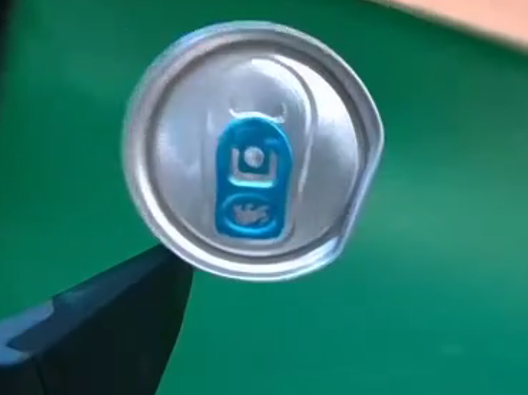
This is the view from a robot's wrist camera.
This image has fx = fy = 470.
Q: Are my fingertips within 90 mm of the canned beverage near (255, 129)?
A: Yes
